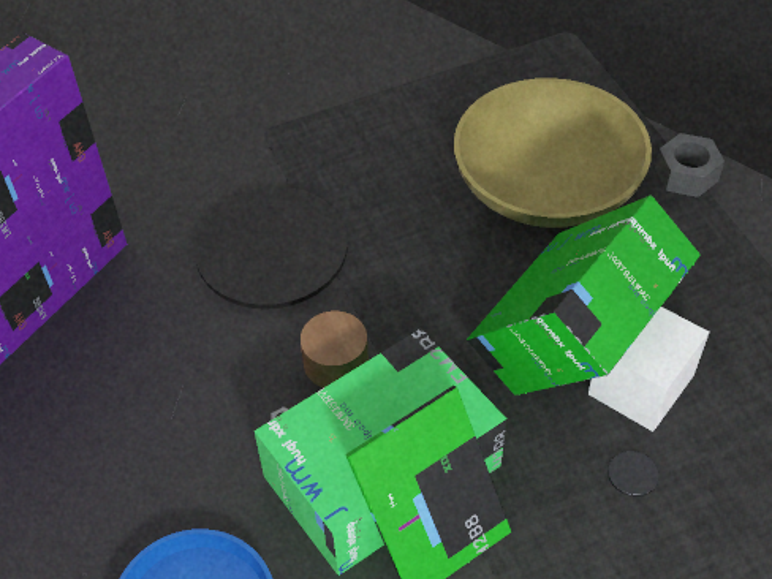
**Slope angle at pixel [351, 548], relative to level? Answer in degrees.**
90

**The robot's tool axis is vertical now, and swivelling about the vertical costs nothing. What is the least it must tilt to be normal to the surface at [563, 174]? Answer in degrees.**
0

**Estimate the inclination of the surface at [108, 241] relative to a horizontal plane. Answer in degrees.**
90

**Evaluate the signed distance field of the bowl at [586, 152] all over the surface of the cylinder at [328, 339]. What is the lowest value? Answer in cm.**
10

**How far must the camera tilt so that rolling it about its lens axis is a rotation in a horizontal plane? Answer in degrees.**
38

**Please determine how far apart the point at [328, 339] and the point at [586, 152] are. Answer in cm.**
21

